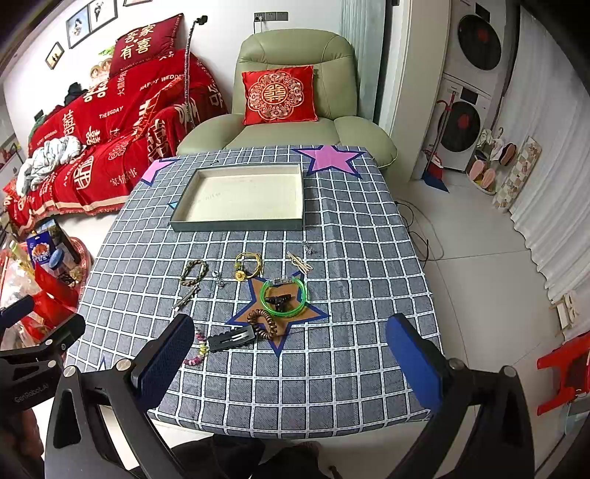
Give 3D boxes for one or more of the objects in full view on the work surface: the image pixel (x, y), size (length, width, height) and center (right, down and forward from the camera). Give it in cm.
- dark braided bracelet: [252, 318]; [5.5, 3.2, 2.8]; [-4.9, 12.8, 32.7] cm
- black claw clip: [279, 302]; [3.8, 2.2, 1.5]; [-2.6, 10.3, 35.5] cm

